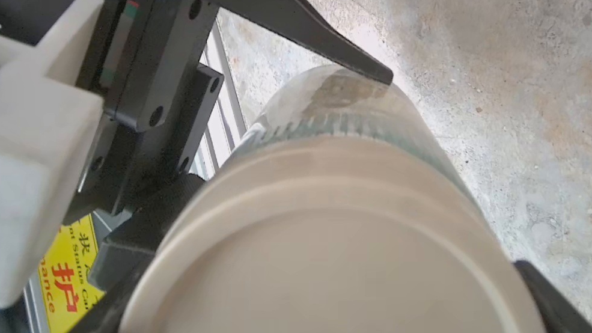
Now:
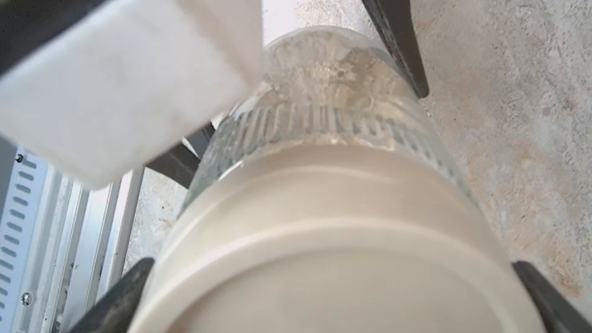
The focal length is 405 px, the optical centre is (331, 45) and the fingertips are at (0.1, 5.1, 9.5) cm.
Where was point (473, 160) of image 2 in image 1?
[544, 108]
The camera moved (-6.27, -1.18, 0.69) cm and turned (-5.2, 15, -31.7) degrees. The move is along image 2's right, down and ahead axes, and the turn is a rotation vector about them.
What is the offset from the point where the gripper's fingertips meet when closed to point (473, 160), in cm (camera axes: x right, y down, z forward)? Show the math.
Match in image 1: (544, 108)
Lens distortion: small
With the camera's turn undone = (544, 108) rotated by (5.2, -15, 31.7) degrees = (377, 134)
Parallax in x = 377 - 473 = -96 px
Pixels from centre = 377 - 331 = 46 px
Depth = (focal length × move right - pixels from centre × move ahead) / parallax = (405 × (-6.27) - 46 × 0.69) / (-96) = (-2539.35 - 31.74) / (-96) = -2571.09 / (-96) = 26.8 cm
Right of the camera ≈ 9.4 cm
Down from the camera ≈ 7.0 cm
Offset = (right, down, depth) - fingertips = (9.4, 7.0, 26.8) - (0.1, 5.1, 9.5) = (9.3, 1.9, 17.3) cm
Between the fingers? no
